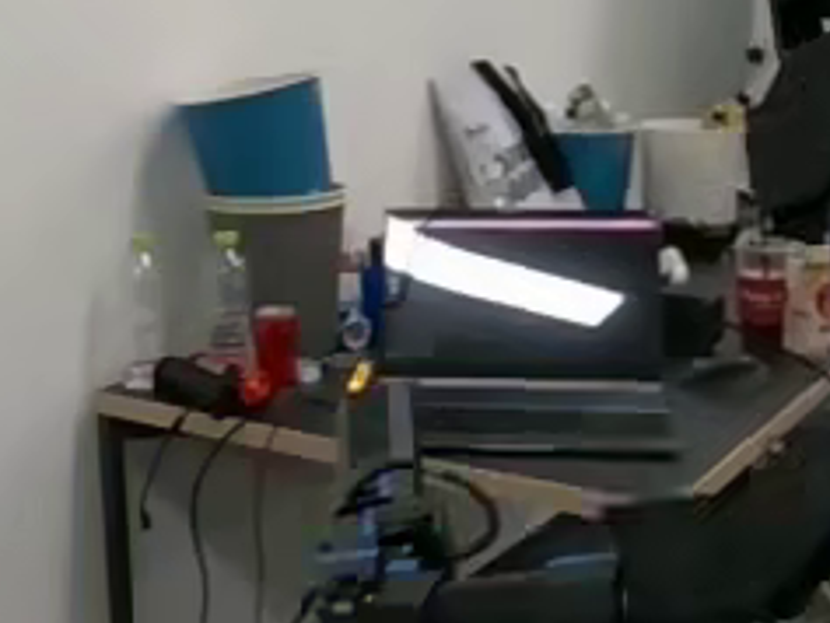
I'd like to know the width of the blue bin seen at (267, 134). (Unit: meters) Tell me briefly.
Maybe 0.18 meters.
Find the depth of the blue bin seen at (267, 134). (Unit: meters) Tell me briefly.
1.83 meters.
